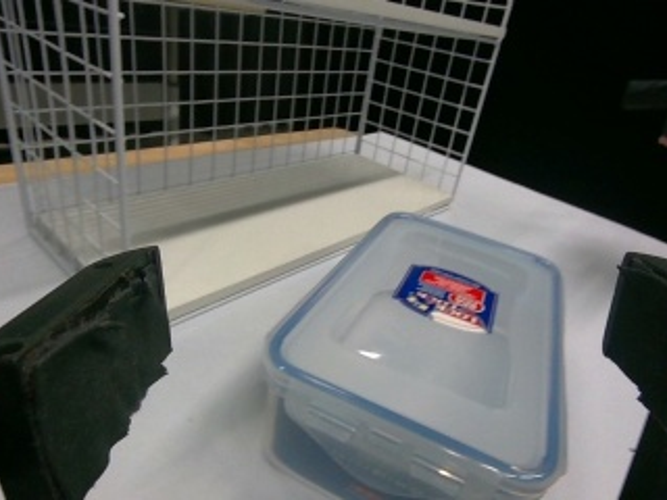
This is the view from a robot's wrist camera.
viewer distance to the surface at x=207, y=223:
382 mm.
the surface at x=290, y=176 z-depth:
506 mm.
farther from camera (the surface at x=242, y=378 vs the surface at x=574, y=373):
The surface at x=574, y=373.
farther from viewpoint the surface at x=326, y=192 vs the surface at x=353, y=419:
The surface at x=326, y=192.
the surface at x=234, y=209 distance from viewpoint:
413 mm.
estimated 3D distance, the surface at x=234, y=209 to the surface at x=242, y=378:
191 mm.
